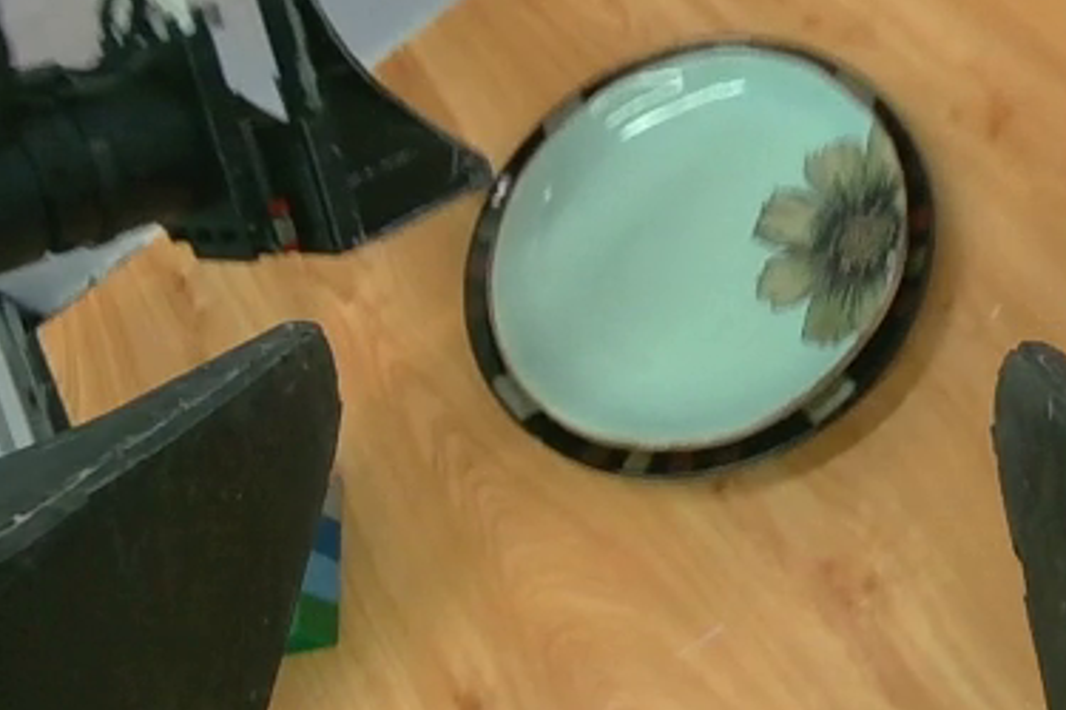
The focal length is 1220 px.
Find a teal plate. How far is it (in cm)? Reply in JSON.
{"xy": [700, 242], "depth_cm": 56.9}
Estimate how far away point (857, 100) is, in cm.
55.8
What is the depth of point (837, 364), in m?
0.500
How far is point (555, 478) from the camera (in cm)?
55.2
